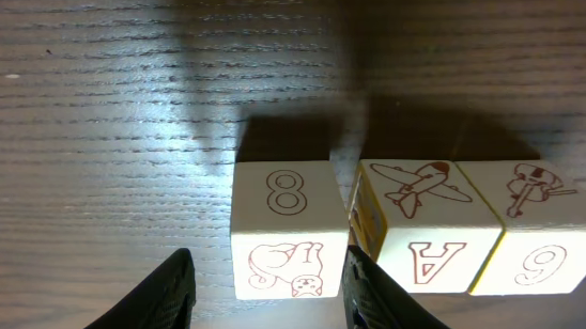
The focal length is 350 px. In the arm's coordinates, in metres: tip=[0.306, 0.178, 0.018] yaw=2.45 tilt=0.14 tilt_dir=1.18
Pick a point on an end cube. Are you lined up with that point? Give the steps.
End cube: at (543, 226)
Spot straight below the gripper: (261, 276)
Gap right in the picture ≈ 0.072 m
Gap up in the picture ≈ 0.017 m
Picture right, in the arm's axes = (cos(yaw), sin(yaw)) = (cos(2.45), sin(2.45)) = (-0.770, 0.638)
Picture up, in the arm's axes = (-sin(yaw), cos(yaw)) = (-0.638, -0.770)
Move = gap right × picture right + gap up × picture up = 0.072 × (-0.770, 0.638) + 0.017 × (-0.638, -0.770) = (-0.066, 0.033) m
New position = tip + move = (0.306, 0.178) + (-0.066, 0.033) = (0.240, 0.211) m
Length of the move = √((-0.066)² + 0.033²) = 0.074 m
Lined up (within 0.02 m)? 0.074 ≥ 0.02, so no
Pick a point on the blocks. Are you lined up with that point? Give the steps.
Blocks: at (287, 230)
Spot straight below the gripper: (261, 276)
Gap right in the picture ≈ 0.006 m
Gap up in the picture ≈ 0.018 m
Picture right, in the arm's axes = (cos(yaw), sin(yaw)) = (cos(2.45), sin(2.45)) = (-0.770, 0.638)
Picture up, in the arm's axes = (-sin(yaw), cos(yaw)) = (-0.638, -0.770)
Move = gap right × picture right + gap up × picture up = 0.006 × (-0.770, 0.638) + 0.018 × (-0.638, -0.770) = (-0.016, -0.010) m
New position = tip + move = (0.306, 0.178) + (-0.016, -0.010) = (0.290, 0.168) m
Length of the move = √((-0.016)² + (-0.010)²) = 0.019 m
Lined up (within 0.02 m)? 0.019 < 0.02, so yes
